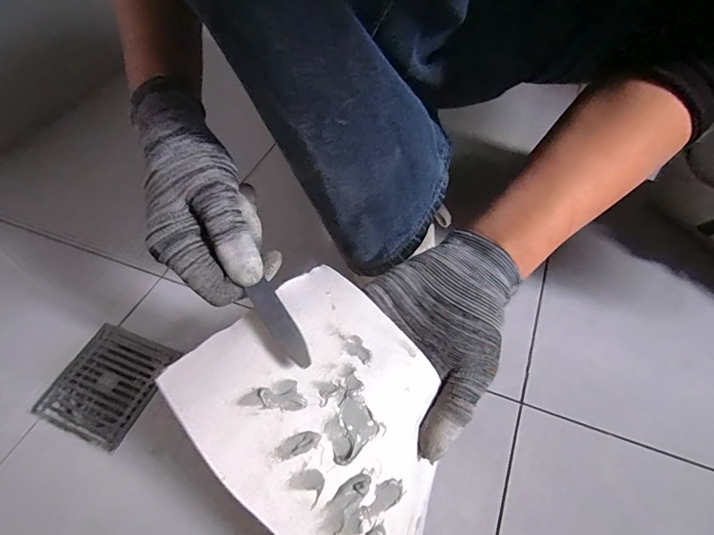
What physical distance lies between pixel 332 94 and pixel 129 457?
34.8cm

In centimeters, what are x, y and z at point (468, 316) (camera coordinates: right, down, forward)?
(6.7, 2.9, 24.9)

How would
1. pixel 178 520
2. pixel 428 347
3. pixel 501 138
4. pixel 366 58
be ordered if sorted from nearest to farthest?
pixel 366 58 → pixel 428 347 → pixel 178 520 → pixel 501 138

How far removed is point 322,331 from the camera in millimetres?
248

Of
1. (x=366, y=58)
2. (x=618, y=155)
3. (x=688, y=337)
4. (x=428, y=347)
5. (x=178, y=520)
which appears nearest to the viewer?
(x=366, y=58)

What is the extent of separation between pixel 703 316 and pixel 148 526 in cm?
53.1

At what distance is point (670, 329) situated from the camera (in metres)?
0.395

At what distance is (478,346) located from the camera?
243 mm

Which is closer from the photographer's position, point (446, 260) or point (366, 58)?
point (366, 58)

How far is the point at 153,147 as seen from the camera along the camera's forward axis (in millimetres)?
246

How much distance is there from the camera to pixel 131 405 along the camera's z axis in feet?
1.289

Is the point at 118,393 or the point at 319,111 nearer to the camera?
the point at 319,111

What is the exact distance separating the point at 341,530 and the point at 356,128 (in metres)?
0.214

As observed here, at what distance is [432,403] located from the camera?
248 mm

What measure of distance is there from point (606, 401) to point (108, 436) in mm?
445

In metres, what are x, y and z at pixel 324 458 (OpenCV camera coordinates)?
(-0.017, 0.101, 0.221)

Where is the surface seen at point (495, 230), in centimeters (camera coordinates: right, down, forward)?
(9.3, -2.5, 27.9)

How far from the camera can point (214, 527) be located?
1.100 ft

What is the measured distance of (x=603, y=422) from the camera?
358mm

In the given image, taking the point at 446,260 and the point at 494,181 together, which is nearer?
the point at 446,260

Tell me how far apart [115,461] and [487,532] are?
0.311 m

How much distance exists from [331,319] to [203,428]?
0.291ft

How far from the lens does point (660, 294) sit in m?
0.415
